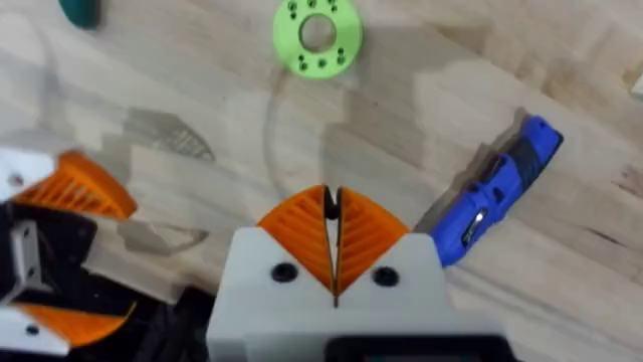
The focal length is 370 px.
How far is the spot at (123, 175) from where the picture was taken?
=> Roughly 43.0 centimetres.
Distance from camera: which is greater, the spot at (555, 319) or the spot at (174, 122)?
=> The spot at (555, 319).
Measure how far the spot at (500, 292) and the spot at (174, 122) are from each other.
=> Roughly 45.0 centimetres.
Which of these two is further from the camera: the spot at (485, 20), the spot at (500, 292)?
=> The spot at (500, 292).
